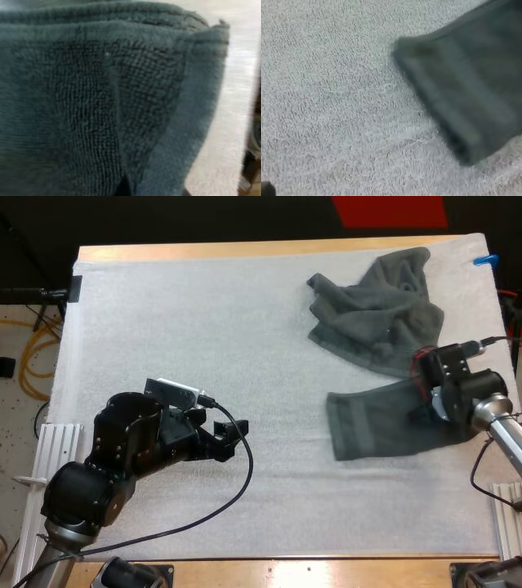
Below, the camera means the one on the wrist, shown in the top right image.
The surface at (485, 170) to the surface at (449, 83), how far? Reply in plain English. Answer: Roughly 89mm.
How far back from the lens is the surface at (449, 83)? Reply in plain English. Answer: 431mm or so.
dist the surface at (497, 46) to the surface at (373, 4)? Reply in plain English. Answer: It's about 133mm.
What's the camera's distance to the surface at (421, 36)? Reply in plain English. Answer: I'd estimate 451mm.
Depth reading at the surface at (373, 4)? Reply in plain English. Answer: I'd say 443mm.
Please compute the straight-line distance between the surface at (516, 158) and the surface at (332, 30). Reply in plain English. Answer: Around 219mm.
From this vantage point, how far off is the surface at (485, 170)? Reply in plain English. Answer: 421mm from the camera.
